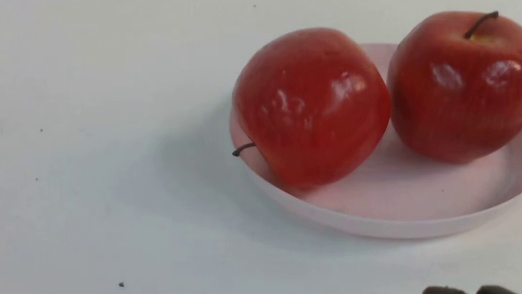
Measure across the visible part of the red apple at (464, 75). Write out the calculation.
True size ≈ 7.9 cm
Edges: (464, 11), (464, 162)
Size in pixels = 162 − 11 = 151 px
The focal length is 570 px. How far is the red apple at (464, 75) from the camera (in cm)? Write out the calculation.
Depth = focal length × true size ÷ size in pixels = 570 × 7.9 ÷ 151 = 29.8 cm
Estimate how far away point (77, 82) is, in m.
0.44
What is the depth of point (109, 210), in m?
0.33
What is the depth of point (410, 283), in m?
0.28
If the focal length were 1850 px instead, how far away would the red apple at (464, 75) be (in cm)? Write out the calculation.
Depth = focal length × true size ÷ size in pixels = 1850 × 7.9 ÷ 151 = 96.8 cm
